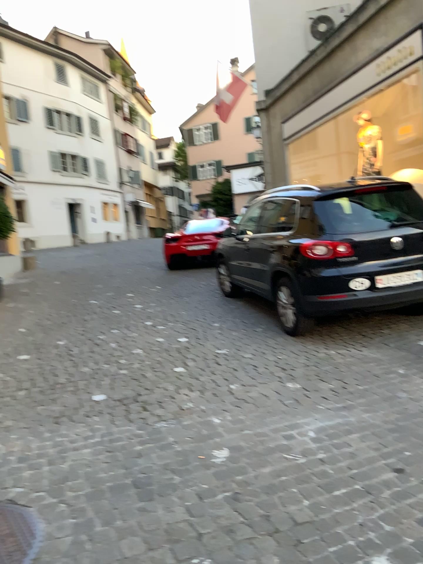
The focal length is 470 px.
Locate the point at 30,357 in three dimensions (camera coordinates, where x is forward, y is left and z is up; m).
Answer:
(4.94, 1.89, -0.85)

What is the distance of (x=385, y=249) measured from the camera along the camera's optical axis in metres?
4.72

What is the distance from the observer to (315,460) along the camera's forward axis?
259 centimetres

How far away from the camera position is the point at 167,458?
2680 mm

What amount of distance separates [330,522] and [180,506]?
2.25 feet

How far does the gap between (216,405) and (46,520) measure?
151 cm

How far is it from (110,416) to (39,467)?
71 centimetres

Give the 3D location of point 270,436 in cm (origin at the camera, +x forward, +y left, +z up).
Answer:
(291, -37, -99)

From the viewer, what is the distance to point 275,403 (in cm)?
342

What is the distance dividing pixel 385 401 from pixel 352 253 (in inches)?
68.4

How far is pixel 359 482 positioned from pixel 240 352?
2428 millimetres

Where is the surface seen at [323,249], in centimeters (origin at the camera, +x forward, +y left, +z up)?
(475, -115, 27)

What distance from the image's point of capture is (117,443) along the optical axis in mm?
2893

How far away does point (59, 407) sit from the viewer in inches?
139

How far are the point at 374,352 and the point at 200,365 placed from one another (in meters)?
1.64

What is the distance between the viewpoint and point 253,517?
2.12m

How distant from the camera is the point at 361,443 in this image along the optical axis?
276 cm

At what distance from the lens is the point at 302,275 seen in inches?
190
